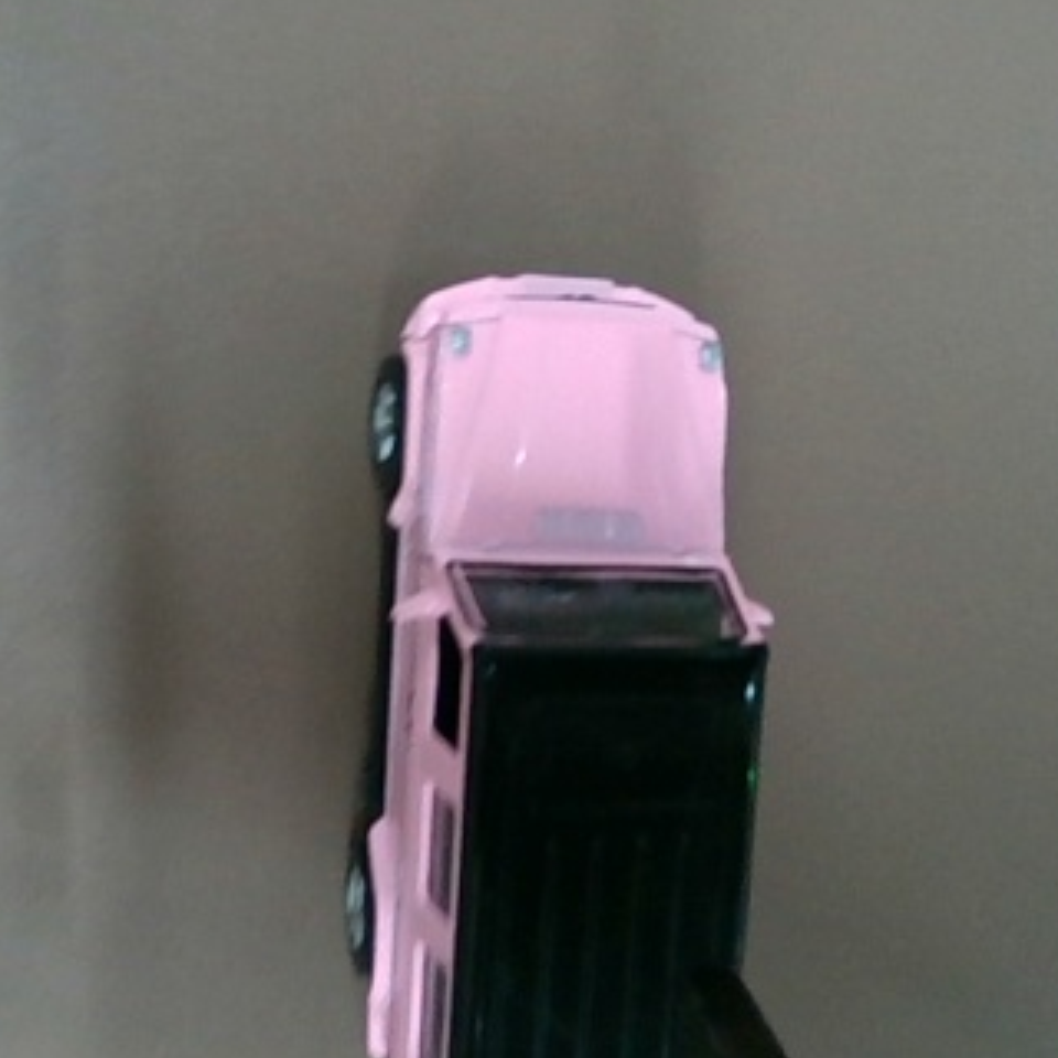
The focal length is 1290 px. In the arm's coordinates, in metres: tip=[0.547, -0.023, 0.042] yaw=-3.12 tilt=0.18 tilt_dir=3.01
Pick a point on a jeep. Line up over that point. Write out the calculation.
Jeep: pixel (567, 692)
Spot straight below the gripper: (263, 845)
Offset right in the picture ~ 0.039 m
Offset up in the picture ~ 0.036 m
Picture right, in the arm's axes = (cos(yaw), sin(yaw)) = (cos(-3.12), sin(-3.12)) = (-1.000, -0.022)
Picture up, in the arm's axes = (-sin(yaw), cos(yaw)) = (0.022, -1.000)
Move = offset right * picture right + offset up * picture up = 0.039 * (-1.000, -0.022) + 0.036 * (0.022, -1.000) = (-0.038, -0.037) m
Goal = tip + move = (0.547, -0.023) + (-0.038, -0.037) = (0.509, -0.060) m
Distance to move = sqrt((-0.038)**2 + (-0.037)**2) = 0.053 m
Lined up already (within 0.02 m)? 0.053 >= 0.02, so no
